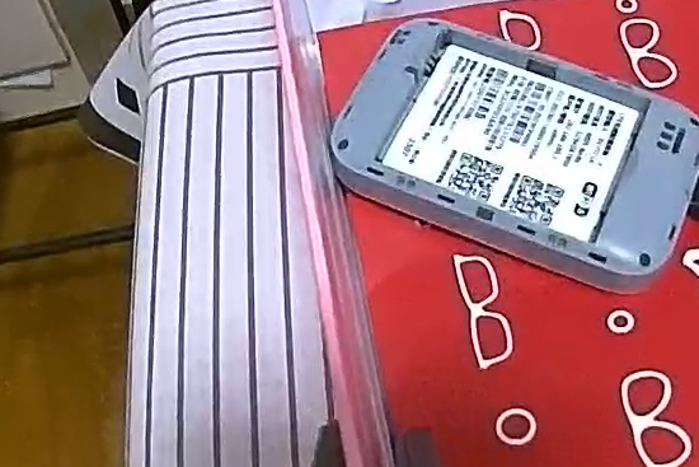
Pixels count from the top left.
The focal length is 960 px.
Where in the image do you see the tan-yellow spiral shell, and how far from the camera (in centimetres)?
I can't spot any tan-yellow spiral shell.
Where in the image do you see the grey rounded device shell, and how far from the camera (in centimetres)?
(515, 150), 26 cm
